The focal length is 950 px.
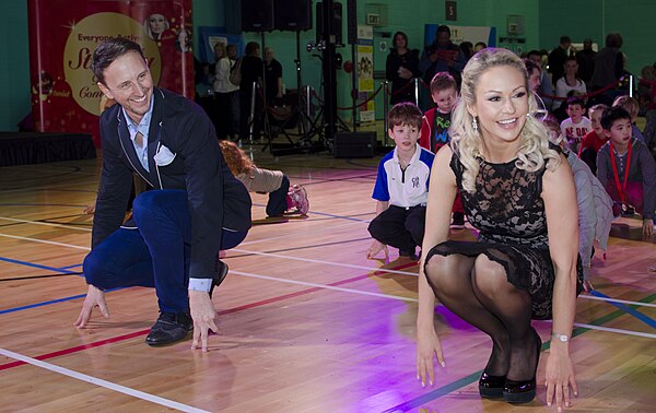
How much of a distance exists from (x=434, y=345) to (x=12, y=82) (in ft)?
39.3

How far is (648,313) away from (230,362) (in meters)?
1.68

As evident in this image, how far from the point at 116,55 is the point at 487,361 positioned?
5.26 ft

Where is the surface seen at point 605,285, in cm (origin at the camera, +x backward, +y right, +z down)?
(-428, 125, 36)

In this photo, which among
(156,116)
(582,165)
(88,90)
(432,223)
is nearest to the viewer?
(432,223)

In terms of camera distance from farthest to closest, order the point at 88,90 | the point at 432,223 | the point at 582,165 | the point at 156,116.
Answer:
the point at 88,90, the point at 582,165, the point at 156,116, the point at 432,223

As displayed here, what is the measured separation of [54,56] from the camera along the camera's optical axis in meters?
12.0

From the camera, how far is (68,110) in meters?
12.2

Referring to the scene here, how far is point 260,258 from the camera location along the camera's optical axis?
5.18 meters

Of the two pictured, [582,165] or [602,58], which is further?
[602,58]

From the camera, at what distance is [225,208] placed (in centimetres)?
352

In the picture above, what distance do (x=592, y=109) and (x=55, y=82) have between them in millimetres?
7510

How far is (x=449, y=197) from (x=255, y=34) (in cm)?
1408

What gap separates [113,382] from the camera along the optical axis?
3027mm

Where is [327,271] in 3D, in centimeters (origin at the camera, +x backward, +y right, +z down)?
(-475, 0, 33)

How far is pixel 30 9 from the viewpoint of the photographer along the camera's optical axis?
11.8 m

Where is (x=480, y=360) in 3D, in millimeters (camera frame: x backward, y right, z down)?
(-3148, 505, 508)

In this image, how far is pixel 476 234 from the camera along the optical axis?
18.9ft

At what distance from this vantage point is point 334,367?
3129 millimetres

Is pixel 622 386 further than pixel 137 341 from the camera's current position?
No

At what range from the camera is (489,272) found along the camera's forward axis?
99.7 inches

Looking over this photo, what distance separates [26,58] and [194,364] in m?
11.4

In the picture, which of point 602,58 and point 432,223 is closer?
point 432,223
